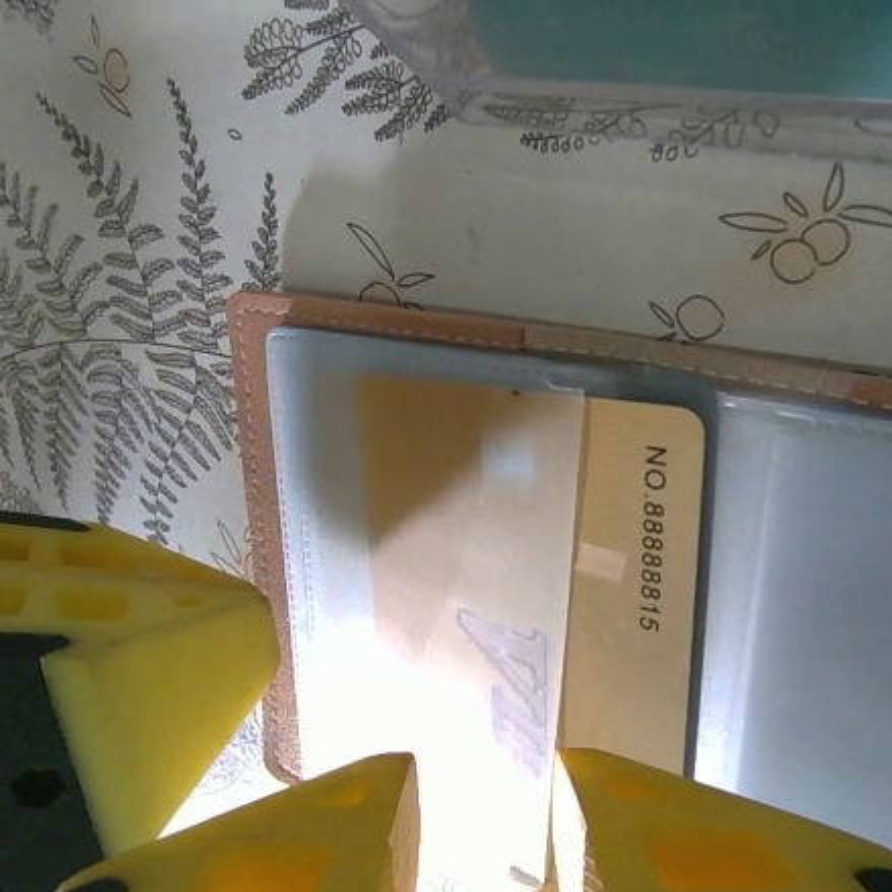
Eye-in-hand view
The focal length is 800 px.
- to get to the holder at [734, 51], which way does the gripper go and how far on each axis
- right by 0.024 metres / up by 0.078 metres / forward by 0.018 metres
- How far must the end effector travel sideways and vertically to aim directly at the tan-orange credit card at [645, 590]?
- right by 0.022 metres / up by 0.014 metres
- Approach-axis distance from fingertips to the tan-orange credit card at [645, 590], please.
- 0.021 metres
